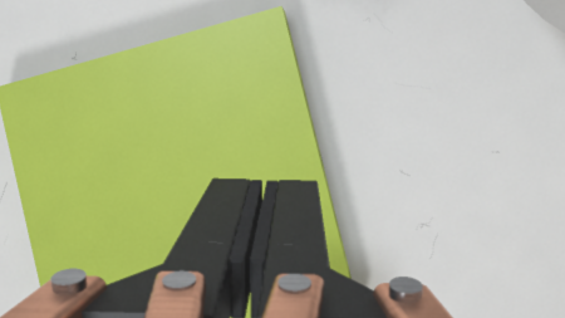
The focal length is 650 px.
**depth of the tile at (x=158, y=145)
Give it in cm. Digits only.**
17.5

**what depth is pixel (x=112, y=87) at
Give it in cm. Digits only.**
17.7

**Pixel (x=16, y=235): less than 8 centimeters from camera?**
No

